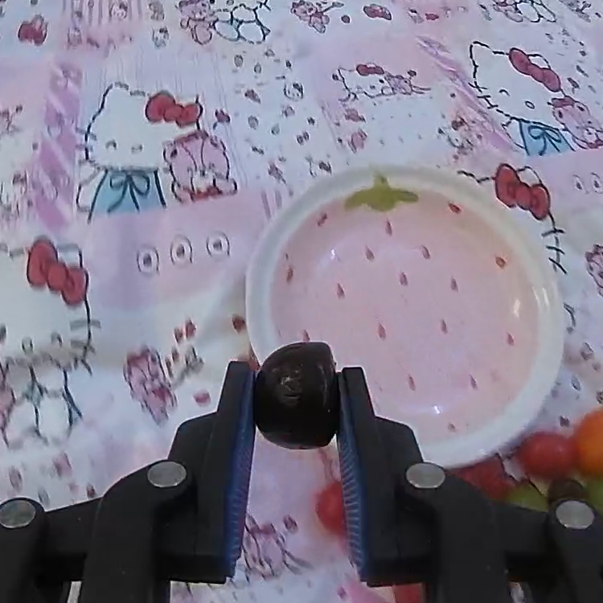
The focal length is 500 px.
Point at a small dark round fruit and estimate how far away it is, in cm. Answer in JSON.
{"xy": [296, 383], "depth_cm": 11.1}
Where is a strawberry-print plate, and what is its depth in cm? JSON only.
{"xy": [420, 281], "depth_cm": 32.1}
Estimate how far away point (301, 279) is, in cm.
31.1
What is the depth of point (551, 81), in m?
0.397
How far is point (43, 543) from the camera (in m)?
0.064
